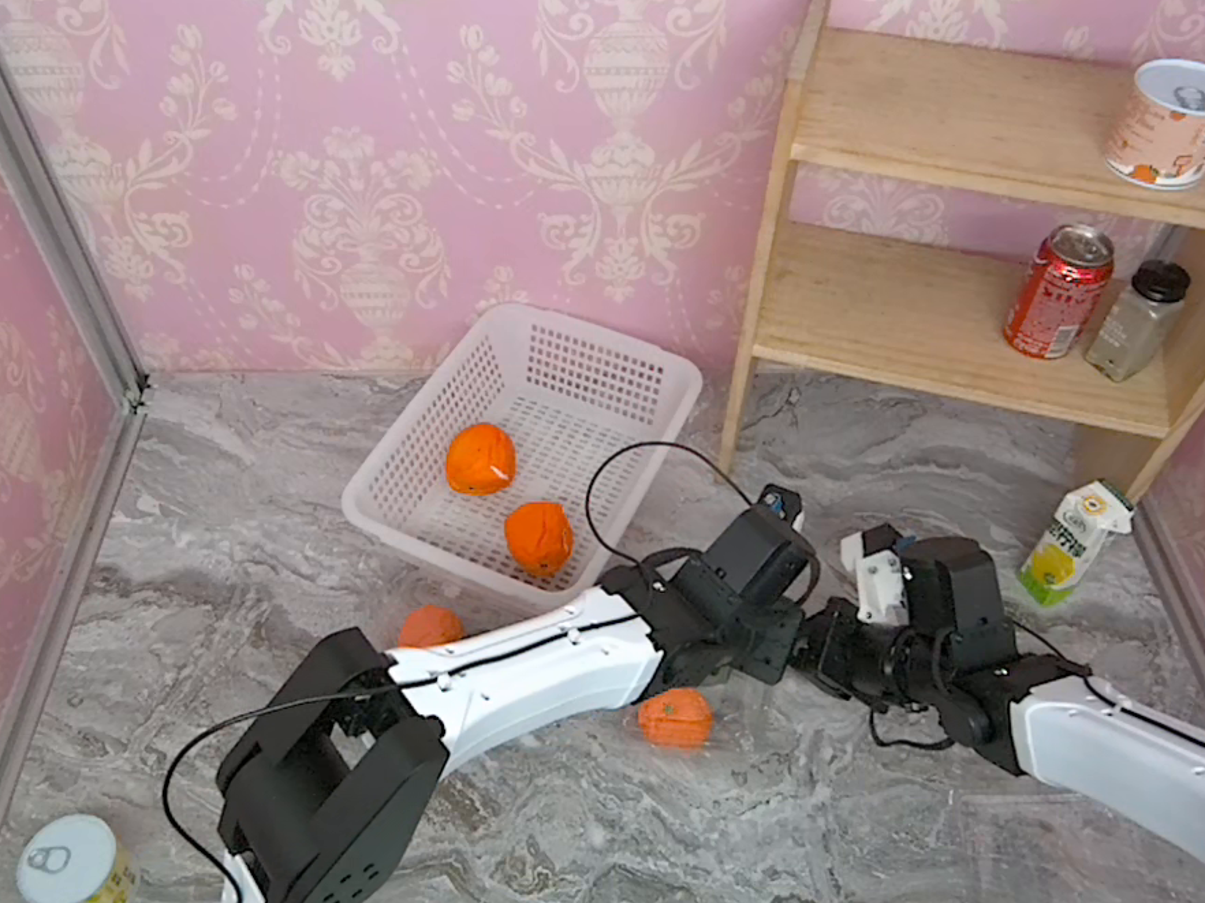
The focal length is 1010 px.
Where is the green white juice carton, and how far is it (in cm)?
(1052, 573), 98.9 cm
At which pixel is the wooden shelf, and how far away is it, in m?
(911, 313), 0.994 m
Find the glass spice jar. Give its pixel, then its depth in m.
(1131, 335), 0.890 m
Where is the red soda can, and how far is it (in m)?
(1051, 310), 0.898 m
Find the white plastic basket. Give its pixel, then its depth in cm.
(588, 409), 118.6 cm
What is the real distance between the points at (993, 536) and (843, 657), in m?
0.373
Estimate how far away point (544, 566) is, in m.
1.009
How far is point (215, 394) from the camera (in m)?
1.217
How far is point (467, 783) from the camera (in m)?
0.914
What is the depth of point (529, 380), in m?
1.192
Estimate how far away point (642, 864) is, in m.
0.866
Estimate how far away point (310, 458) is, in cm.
115.3
